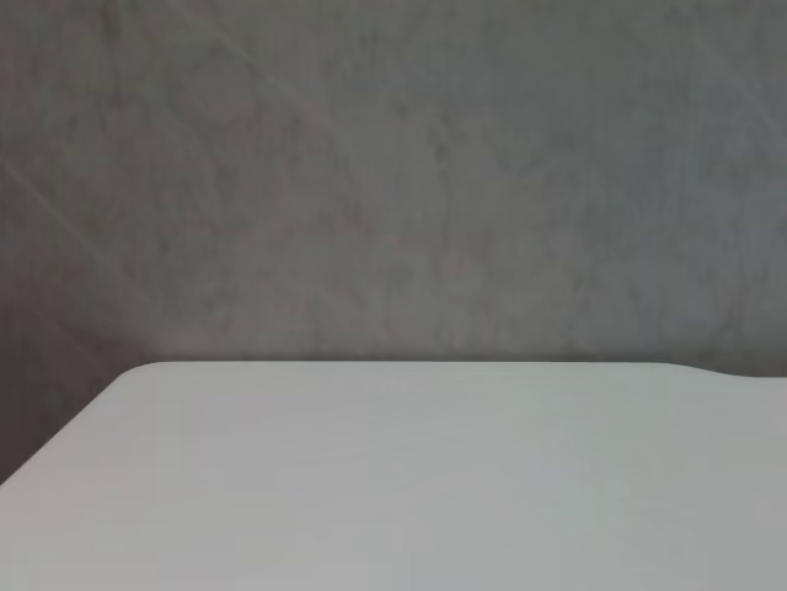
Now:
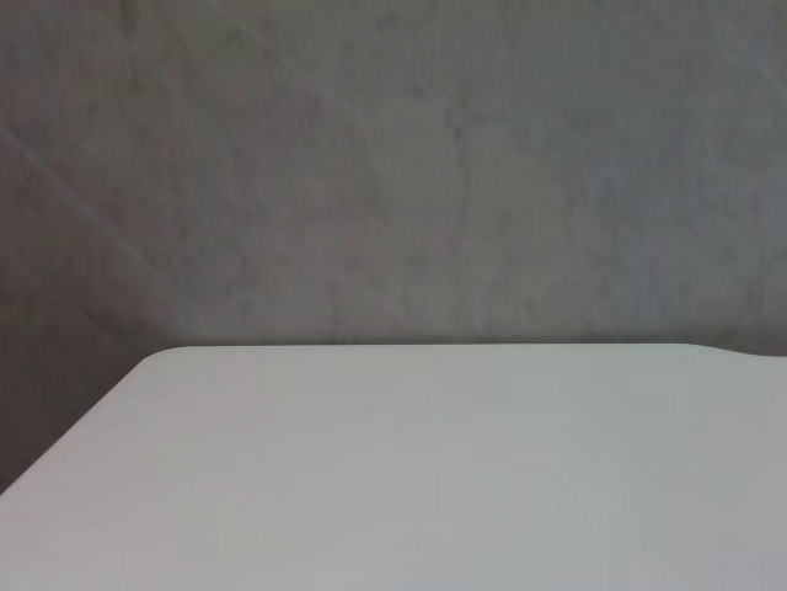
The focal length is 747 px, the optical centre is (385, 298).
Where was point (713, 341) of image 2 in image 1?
[693, 361]
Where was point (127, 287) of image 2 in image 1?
[106, 301]
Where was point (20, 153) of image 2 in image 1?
[0, 165]
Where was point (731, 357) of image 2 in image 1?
[710, 377]
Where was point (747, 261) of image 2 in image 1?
[726, 281]
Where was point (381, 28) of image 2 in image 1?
[364, 46]
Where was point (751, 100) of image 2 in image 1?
[731, 122]
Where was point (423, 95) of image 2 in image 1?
[406, 112]
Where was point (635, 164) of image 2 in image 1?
[615, 184]
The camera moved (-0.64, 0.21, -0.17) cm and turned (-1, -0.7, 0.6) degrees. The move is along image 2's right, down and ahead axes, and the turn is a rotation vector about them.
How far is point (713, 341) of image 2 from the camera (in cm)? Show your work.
In image 1: (693, 361)
Lens distortion: small
With the camera's turn undone = (693, 361) rotated by (1, 0.7, -0.6) degrees = (704, 345)
Disparity in x = 704 - 713 = -9 px, too small to triangulate
Depth by eye: about 53.9 cm
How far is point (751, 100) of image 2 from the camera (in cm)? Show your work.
In image 1: (731, 122)
Lens distortion: small
With the camera's turn undone = (731, 122) rotated by (1, 0.7, -0.6) degrees = (742, 103)
Disparity in x = 742 - 751 = -9 px, too small to triangulate
Depth by eye: about 47.6 cm
